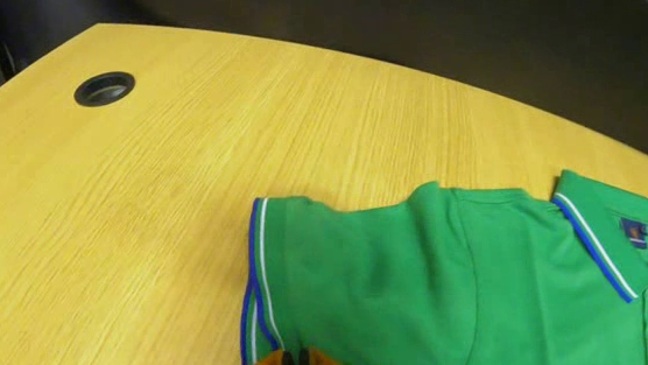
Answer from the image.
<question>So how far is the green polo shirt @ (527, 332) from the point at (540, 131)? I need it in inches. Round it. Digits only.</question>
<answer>9</answer>
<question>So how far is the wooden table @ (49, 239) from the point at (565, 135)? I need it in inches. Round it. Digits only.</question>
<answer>16</answer>
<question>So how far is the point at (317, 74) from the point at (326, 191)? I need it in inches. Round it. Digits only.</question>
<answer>6</answer>
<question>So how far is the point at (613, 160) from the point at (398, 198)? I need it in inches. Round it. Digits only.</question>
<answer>10</answer>
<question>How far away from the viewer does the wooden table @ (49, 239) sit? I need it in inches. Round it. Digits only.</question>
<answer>6</answer>
